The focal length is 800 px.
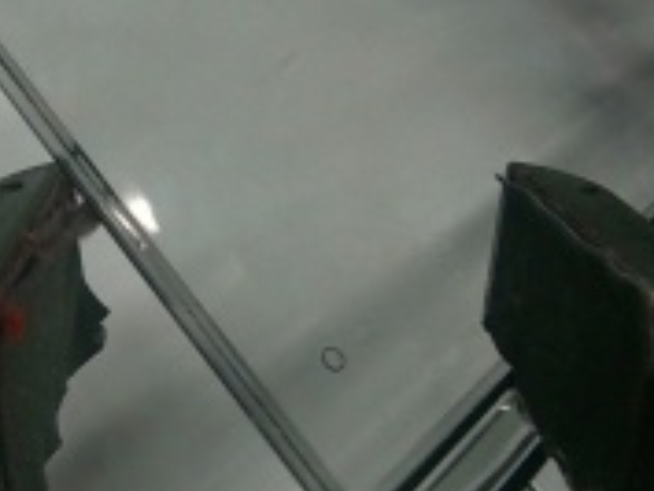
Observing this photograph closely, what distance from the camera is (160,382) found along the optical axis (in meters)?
0.128

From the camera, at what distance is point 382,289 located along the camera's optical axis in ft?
0.518

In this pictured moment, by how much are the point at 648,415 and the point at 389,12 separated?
15.2cm

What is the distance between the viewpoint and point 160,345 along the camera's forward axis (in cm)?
13.1

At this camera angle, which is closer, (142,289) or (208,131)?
(142,289)

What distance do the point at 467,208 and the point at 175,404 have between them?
0.274 feet

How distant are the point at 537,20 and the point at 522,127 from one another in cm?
4.9

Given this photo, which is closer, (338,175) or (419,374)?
(419,374)

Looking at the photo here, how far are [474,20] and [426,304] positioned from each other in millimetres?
99

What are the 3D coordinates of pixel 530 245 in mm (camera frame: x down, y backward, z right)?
(0, -92, 22)

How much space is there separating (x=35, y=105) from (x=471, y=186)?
0.098 m

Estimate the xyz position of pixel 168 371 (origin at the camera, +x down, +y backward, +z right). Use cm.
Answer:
(2.0, -13.0, -2.6)

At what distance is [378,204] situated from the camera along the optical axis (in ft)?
0.560

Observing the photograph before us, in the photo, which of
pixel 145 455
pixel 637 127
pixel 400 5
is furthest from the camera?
pixel 637 127

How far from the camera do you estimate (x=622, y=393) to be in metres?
0.076

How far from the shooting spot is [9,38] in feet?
0.458

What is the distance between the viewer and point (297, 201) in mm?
160

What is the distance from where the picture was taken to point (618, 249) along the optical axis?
0.080 metres

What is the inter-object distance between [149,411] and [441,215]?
0.263ft

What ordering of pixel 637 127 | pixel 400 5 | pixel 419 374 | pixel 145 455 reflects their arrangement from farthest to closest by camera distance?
pixel 637 127 → pixel 400 5 → pixel 419 374 → pixel 145 455

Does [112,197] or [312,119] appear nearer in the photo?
[112,197]

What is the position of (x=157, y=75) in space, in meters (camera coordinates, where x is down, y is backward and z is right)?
(-0.034, -0.157, -0.034)

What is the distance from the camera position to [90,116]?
0.459 ft
